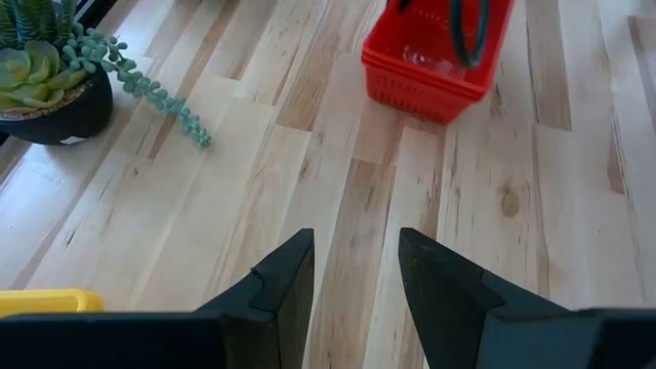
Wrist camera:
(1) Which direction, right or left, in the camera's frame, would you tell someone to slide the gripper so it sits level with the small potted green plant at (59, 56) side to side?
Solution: left
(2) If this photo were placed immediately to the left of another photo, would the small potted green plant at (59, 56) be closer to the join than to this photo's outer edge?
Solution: no
